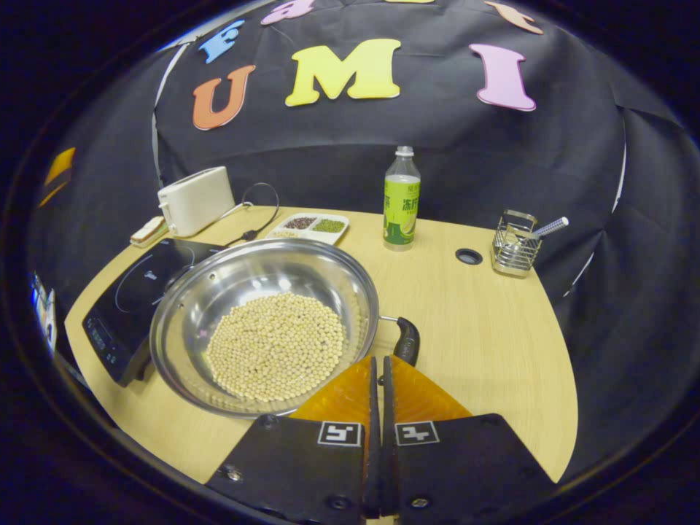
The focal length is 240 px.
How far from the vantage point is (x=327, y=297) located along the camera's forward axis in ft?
0.949

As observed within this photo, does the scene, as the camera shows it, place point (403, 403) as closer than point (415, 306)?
Yes

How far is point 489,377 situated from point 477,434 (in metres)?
0.201

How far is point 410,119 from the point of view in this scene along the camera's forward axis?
1.688 feet

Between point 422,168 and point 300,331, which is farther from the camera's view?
point 422,168

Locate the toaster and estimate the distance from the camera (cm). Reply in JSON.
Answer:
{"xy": [196, 199], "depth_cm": 50.8}

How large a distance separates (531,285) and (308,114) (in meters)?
0.761

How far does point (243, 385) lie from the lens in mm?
194

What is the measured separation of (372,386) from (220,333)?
23.0cm

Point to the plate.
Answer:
[141,242]

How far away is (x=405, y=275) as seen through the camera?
14.50 inches

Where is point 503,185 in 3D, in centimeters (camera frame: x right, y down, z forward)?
(43.1, -25.7, 53.2)

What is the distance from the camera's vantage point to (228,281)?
0.300m

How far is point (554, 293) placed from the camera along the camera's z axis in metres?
0.646

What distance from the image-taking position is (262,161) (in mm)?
695

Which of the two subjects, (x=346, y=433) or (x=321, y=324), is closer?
(x=346, y=433)

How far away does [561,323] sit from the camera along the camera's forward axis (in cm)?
61.5

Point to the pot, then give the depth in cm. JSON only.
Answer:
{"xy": [265, 328], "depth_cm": 26.1}

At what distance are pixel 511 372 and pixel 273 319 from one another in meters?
0.297

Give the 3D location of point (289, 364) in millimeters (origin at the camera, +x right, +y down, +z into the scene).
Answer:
(-67, 121, 221)
